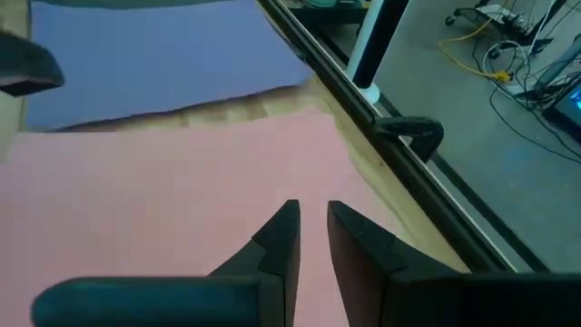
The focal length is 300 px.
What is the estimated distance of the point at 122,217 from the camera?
23.9cm

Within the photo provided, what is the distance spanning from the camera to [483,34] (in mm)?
2629

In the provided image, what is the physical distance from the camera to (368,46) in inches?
55.62

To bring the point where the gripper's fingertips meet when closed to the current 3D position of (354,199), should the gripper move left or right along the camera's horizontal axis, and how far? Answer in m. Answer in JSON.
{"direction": "right", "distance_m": 0.053}

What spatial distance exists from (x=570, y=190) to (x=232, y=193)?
2061 mm

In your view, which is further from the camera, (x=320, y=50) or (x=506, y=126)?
(x=506, y=126)

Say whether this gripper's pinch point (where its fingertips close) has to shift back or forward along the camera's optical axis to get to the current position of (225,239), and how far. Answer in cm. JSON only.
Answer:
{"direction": "forward", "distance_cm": 13.0}

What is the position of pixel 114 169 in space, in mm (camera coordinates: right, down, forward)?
(-156, 2, 266)

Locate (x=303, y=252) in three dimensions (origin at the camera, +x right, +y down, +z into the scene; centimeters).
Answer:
(1.3, 7.0, 24.2)

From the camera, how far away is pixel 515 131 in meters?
1.843

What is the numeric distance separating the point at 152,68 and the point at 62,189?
0.175m

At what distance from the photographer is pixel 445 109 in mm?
1872

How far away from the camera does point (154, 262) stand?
221 millimetres

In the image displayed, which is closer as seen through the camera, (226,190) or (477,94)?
(226,190)

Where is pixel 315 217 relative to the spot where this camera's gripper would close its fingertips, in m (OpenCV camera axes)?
(0.014, 0.026, 0.155)

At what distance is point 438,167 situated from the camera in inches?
61.03

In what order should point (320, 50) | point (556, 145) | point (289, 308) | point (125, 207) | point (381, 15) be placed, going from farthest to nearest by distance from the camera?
point (556, 145) > point (381, 15) > point (320, 50) > point (125, 207) > point (289, 308)

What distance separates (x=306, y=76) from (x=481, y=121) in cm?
189.9

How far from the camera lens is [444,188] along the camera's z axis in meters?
0.297

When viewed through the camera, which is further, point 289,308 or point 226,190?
point 226,190

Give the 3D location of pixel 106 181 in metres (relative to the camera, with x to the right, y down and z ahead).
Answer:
(-0.159, 0.012, 0.257)

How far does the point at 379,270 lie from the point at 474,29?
10.928 feet

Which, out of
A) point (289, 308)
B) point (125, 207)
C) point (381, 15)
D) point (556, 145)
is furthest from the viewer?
point (556, 145)

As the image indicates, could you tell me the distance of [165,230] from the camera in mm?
237

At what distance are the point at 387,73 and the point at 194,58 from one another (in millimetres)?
1904

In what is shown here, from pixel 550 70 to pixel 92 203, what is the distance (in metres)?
2.856

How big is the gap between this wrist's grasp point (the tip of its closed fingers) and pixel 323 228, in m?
0.155
